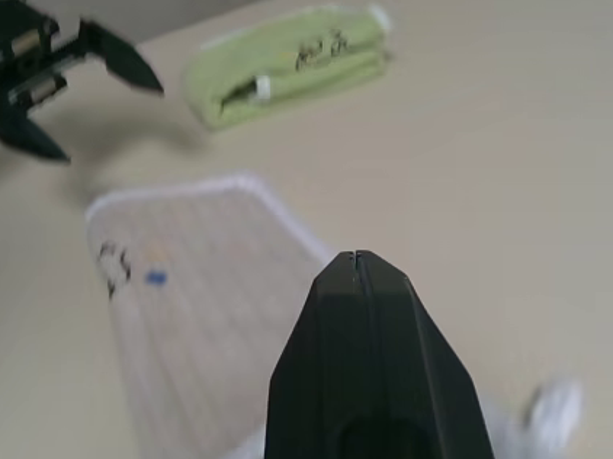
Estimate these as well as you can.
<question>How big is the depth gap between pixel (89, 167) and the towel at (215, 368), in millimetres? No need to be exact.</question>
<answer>about 201 mm</answer>
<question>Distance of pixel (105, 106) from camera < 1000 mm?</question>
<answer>yep</answer>
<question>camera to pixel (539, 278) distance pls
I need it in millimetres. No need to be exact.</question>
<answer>about 249 mm</answer>
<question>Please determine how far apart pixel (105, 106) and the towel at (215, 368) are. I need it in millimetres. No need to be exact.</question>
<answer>about 365 mm</answer>
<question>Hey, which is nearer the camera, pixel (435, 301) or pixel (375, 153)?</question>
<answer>pixel (435, 301)</answer>
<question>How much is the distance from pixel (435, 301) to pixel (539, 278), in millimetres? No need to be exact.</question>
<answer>about 47 mm</answer>
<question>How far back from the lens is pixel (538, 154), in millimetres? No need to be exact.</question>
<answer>about 315 mm</answer>
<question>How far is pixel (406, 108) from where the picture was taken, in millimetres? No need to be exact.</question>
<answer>about 387 mm</answer>
